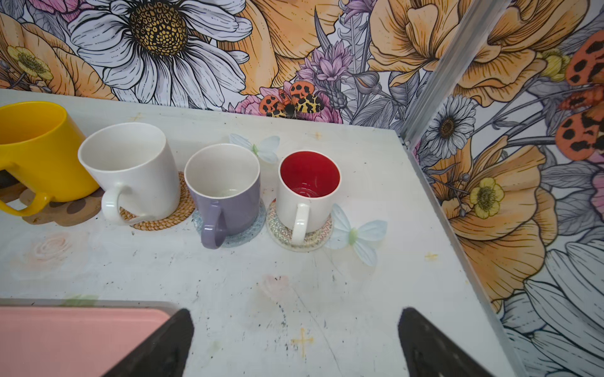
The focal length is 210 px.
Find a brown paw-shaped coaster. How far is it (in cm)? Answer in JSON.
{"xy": [68, 214], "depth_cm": 28.8}
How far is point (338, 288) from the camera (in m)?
0.280
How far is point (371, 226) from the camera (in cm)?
34.5
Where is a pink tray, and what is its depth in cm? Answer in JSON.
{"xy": [66, 342], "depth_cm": 21.1}
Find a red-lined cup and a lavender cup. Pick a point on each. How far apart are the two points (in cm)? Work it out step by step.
Red-lined cup: pixel (309, 173), depth ~ 32.0 cm
Lavender cup: pixel (223, 168), depth ~ 29.7 cm
Gap in the image plane ~ 12.2 cm
Depth gap = 32.0 - 29.7 = 2.3 cm
Total distance = sqrt(gap in the image plane**2 + depth gap**2) = sqrt(12.2**2 + 2.3**2) = 12.4 cm
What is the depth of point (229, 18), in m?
0.379
